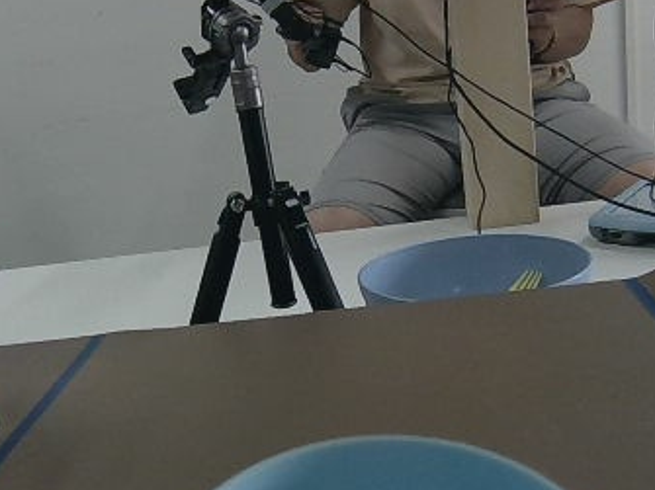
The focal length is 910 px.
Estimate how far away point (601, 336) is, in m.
0.57
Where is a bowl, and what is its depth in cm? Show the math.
Position in the image: (478, 264)
Edges: (358, 276), (590, 254)
Apparent span = sqrt((590 - 358)^2 + (276 - 254)^2) = 233 px
Real span ≈ 19.8 cm
Depth = focal length * real span / apparent span = 910 * 19.8 / 233 = 77.3 cm
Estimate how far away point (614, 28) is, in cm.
245.8
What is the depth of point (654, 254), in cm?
104.6
